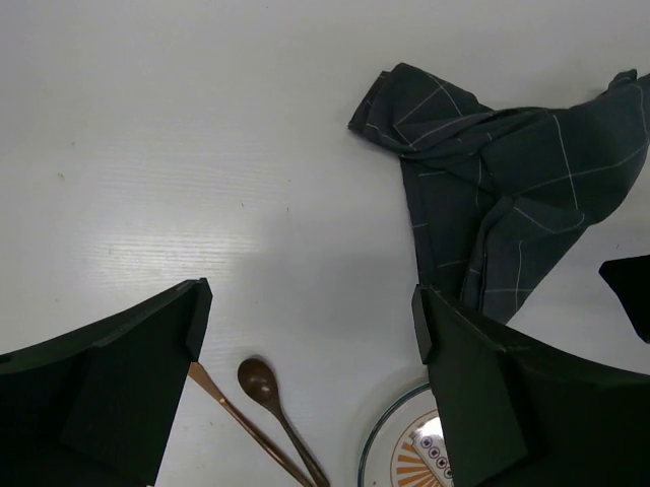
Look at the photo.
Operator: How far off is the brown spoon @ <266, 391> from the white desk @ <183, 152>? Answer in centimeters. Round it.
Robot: 24 centimeters
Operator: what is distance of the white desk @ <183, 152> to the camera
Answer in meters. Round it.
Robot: 0.38 meters
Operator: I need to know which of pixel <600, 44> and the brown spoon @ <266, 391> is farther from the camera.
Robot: pixel <600, 44>
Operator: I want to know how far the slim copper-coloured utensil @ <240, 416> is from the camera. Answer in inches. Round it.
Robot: 15 inches
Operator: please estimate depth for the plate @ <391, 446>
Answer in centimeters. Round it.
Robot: 41 centimeters
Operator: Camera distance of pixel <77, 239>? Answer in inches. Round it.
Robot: 15 inches
